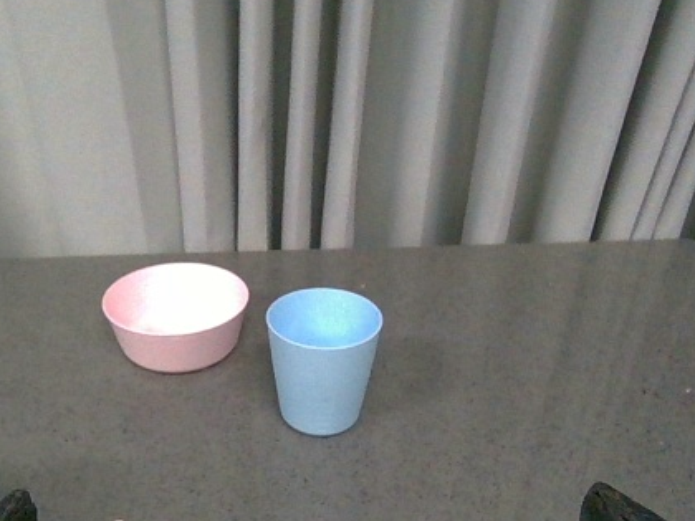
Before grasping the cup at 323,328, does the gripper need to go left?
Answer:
no
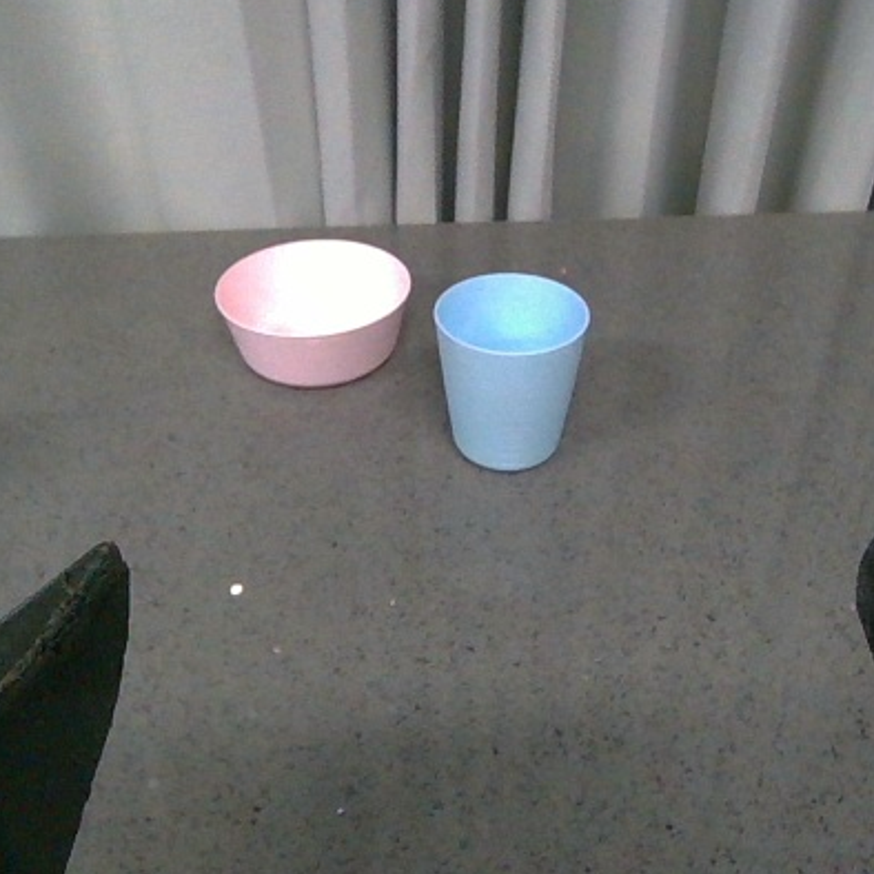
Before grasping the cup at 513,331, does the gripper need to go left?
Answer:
no
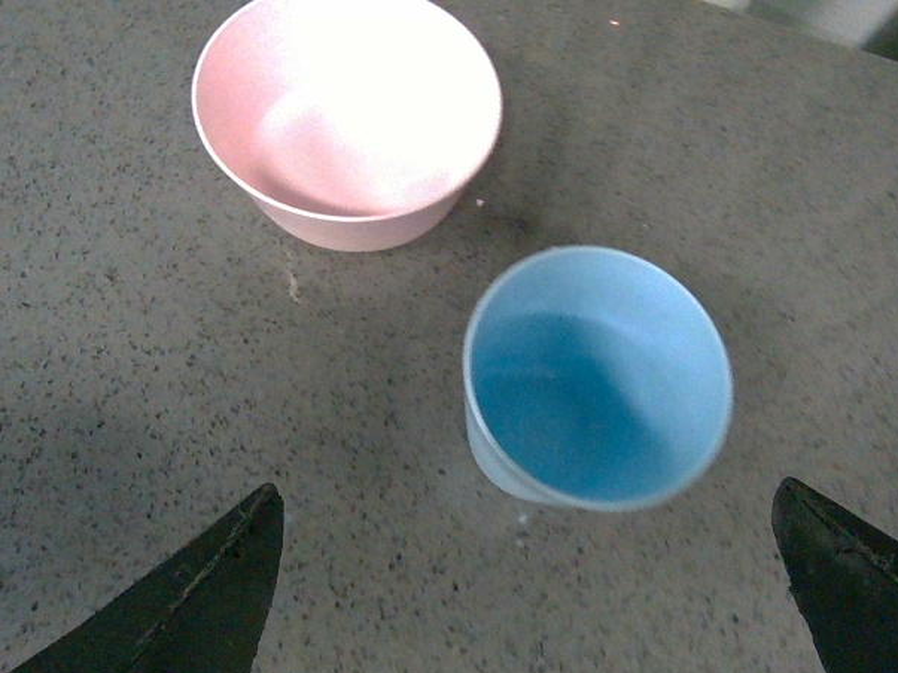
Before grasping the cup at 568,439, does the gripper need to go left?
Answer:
no
